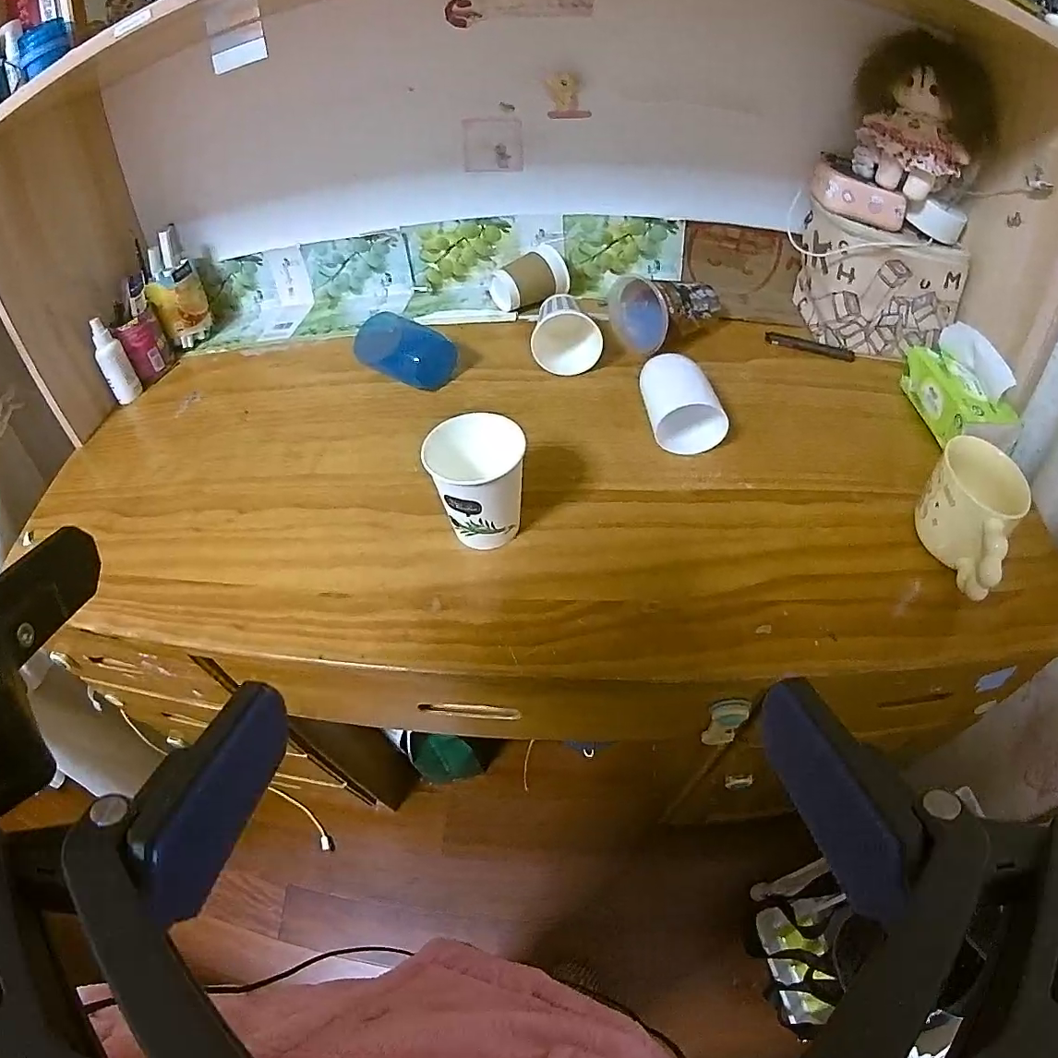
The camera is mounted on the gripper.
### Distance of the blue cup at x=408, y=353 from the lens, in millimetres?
550 millimetres.

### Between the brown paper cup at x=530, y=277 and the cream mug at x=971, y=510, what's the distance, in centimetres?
53.5 centimetres.

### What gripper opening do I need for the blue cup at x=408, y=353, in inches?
2.6 inches.

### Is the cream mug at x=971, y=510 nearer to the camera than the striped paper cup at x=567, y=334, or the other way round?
The cream mug.

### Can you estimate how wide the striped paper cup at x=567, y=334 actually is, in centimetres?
7.3 centimetres.

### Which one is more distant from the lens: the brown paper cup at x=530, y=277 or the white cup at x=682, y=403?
The brown paper cup.

